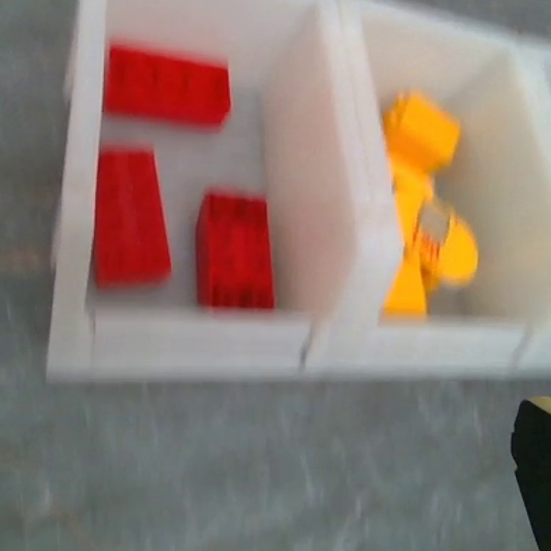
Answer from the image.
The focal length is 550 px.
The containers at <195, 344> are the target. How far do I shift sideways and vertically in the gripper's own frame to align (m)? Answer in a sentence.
To line the gripper up with the containers at <195, 344> in its own frame, it should move 0.017 metres to the left and 0.064 metres down.

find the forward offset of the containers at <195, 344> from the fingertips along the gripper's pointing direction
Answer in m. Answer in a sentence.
The forward distance from the fingertips along the gripper's axis to the containers at <195, 344> is 0.105 metres.

